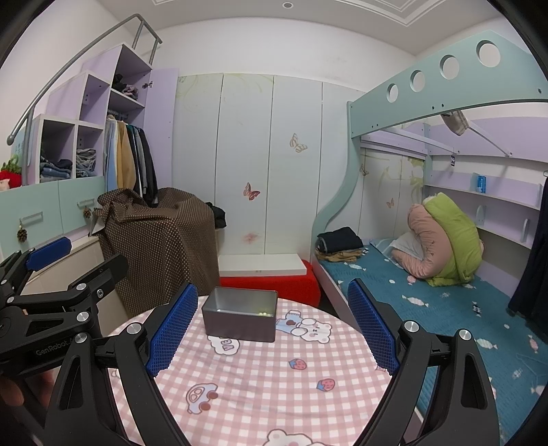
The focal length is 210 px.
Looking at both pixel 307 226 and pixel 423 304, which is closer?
pixel 423 304

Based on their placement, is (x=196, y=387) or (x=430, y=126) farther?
(x=430, y=126)

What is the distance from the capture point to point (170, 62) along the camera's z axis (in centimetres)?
125.7

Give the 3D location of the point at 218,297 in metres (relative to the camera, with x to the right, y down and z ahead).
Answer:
(-0.119, 0.158, 0.465)

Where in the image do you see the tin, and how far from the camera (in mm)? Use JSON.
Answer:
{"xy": [239, 319], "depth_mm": 371}

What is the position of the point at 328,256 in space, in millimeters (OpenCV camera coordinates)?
(424, 196, 1479)

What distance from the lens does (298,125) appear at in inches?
59.41

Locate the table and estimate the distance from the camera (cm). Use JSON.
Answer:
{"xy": [274, 394], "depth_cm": 25.8}

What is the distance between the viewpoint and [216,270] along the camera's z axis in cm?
130.6

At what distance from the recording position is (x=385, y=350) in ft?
0.23

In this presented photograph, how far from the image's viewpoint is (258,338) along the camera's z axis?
379 millimetres

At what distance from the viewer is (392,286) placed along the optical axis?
109.5cm

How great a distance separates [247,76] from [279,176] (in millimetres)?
881

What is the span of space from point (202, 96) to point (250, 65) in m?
0.47

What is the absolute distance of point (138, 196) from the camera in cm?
113.1

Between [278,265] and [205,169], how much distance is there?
0.91m

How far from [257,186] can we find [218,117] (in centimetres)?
63.2

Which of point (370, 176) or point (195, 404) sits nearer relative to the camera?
point (195, 404)

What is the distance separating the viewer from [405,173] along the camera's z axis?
1643 mm
